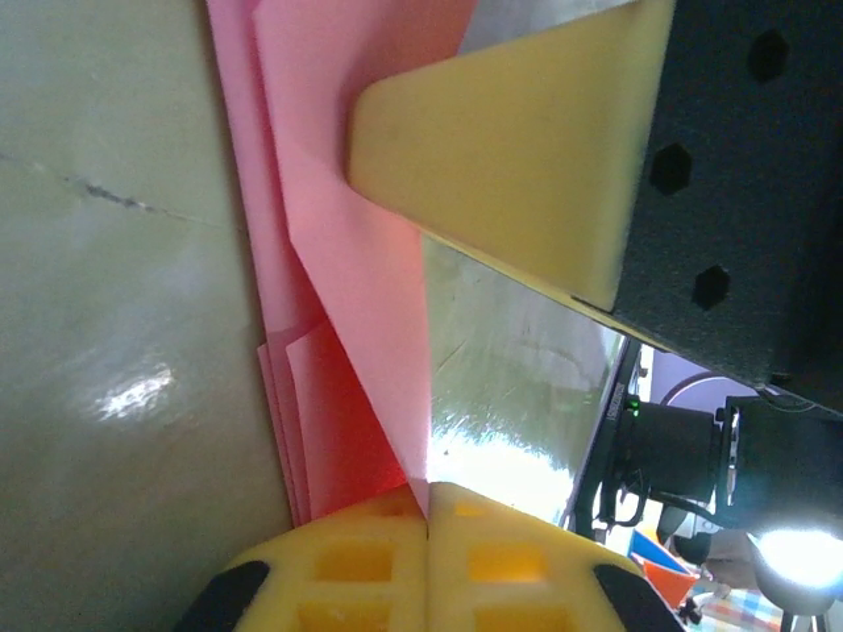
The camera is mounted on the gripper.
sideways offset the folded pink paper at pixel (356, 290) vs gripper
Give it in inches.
Left 0.4in

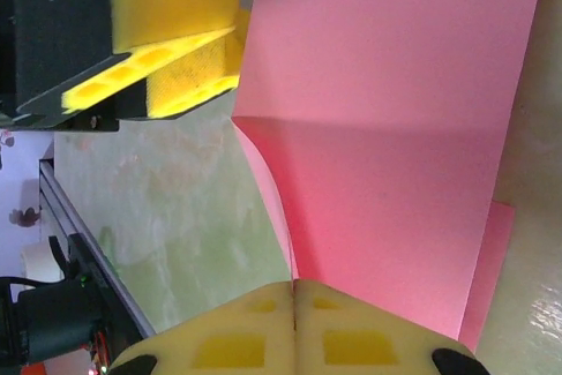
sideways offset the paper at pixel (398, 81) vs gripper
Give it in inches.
Right 1.3in

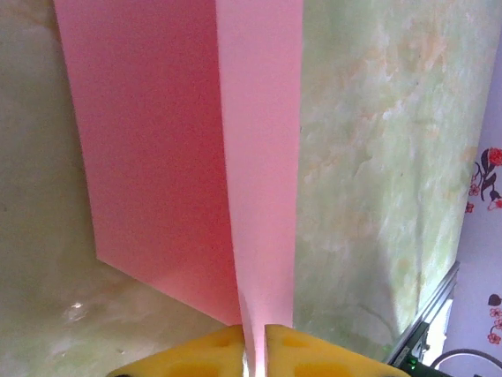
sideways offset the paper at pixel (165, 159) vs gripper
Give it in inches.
Left 0.8in

